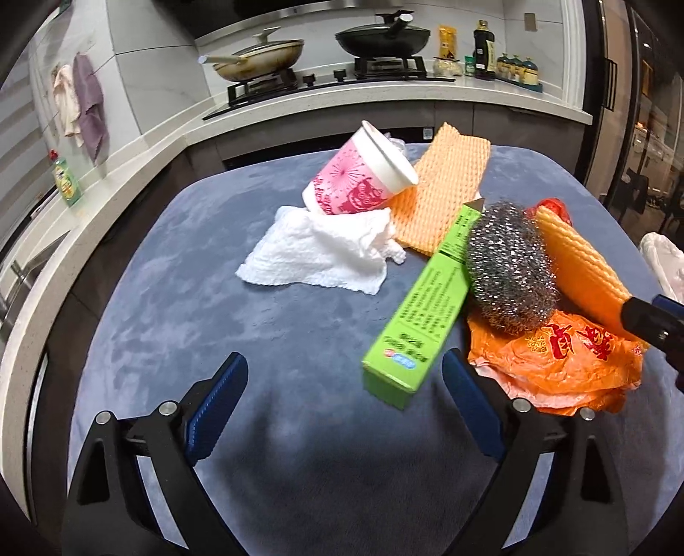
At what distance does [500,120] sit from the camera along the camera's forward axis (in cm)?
56.1

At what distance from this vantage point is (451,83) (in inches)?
21.02

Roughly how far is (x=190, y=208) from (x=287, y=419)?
0.33 m

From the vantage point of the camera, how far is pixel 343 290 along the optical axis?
7.77 inches

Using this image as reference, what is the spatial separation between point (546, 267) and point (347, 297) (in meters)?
0.14

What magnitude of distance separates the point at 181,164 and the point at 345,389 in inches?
27.76

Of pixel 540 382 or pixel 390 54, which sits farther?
pixel 390 54

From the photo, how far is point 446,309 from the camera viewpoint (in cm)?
13.1

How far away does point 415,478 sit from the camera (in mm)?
106

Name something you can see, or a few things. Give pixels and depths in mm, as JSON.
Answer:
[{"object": "green box", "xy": [423, 299], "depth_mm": 136}, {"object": "pink paper cup", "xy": [364, 180], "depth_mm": 187}, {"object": "white paper towel", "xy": [316, 252], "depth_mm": 191}]

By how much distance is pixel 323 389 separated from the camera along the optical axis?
14.8 centimetres

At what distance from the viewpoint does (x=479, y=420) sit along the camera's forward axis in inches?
2.83

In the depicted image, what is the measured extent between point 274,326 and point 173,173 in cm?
59.8

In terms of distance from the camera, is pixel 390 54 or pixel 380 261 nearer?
pixel 380 261

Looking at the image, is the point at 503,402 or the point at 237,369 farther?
the point at 237,369

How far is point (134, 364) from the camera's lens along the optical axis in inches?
6.67

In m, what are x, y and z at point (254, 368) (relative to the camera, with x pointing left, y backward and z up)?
(0.060, -0.162, -0.061)

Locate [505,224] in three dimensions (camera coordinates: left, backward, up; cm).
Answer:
(-8.7, -12.0, 2.8)
